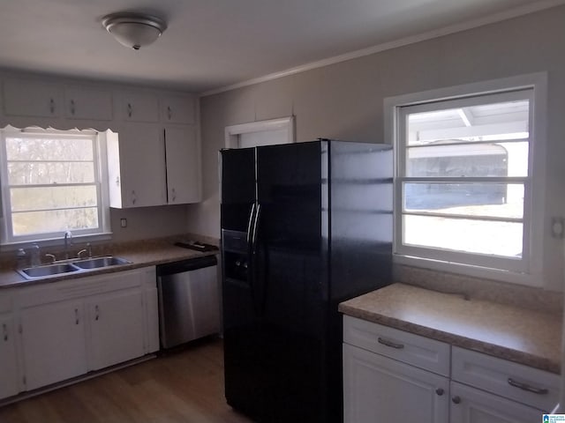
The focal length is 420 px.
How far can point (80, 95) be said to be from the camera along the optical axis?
3.54 m

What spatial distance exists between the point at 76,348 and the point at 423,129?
9.70 feet

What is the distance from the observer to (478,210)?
8.00ft

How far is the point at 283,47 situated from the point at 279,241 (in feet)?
4.10

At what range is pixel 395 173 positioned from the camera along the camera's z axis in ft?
9.04

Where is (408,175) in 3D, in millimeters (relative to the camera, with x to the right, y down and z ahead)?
(812, -231, 2729)

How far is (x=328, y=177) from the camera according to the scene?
7.23 ft

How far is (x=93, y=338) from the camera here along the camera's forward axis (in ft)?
10.8

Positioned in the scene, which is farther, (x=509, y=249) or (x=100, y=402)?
(x=100, y=402)

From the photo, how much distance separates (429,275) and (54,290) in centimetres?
261

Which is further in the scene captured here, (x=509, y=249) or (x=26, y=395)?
(x=26, y=395)

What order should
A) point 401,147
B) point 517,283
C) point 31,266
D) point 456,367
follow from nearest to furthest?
point 456,367
point 517,283
point 401,147
point 31,266

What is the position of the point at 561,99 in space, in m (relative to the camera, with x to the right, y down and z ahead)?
(1.35, -0.54, 2.04)

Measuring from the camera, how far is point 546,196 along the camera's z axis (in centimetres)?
212

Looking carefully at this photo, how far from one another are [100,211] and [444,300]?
123 inches

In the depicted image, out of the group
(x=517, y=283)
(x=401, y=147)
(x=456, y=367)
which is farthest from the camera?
(x=401, y=147)

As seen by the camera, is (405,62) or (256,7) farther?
(405,62)

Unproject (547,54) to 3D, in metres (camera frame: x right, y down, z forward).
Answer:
(1.30, -0.77, 2.07)

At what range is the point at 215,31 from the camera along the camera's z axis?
2.34 m

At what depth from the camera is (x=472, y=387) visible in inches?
71.0

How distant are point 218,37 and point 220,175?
85 cm

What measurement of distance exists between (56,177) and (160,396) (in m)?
2.09

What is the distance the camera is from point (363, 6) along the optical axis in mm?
2037
